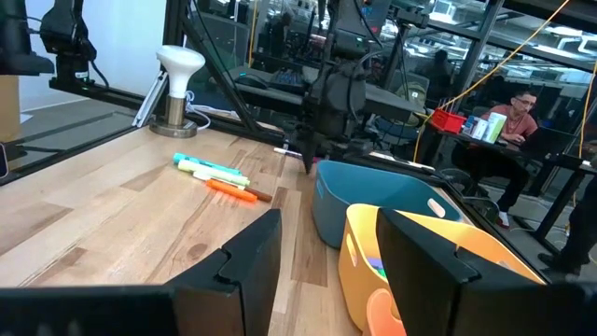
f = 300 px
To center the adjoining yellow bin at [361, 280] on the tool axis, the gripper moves 4.7cm right and 14.2cm down.
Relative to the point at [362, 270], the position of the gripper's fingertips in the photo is higher.
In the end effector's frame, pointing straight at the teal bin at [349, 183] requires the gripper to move down.
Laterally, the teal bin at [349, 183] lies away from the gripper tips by 7.1cm right.
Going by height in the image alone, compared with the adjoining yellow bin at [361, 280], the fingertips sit higher.
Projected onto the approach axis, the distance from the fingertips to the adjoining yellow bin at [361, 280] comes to 13.3cm.
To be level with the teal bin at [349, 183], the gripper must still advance 37.3cm.
